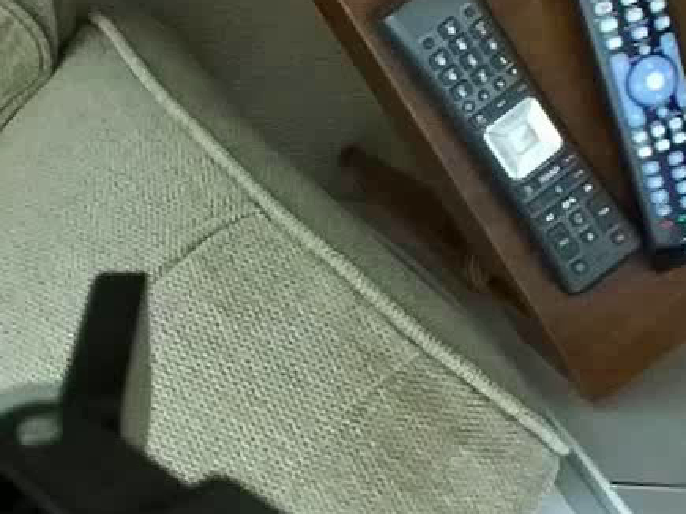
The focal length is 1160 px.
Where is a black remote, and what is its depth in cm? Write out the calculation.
Location: (439, 26)
Opposite edges: (477, 153), (544, 107)
Apparent span = sqrt((544 - 477)^2 + (153 - 107)^2) = 81 px
Real span: about 4.2 cm
Depth = focal length * real span / apparent span = 1160 * 4.2 / 81 = 60.1 cm
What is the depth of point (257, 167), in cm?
58.0
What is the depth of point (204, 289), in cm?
52.2
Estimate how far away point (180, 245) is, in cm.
53.7
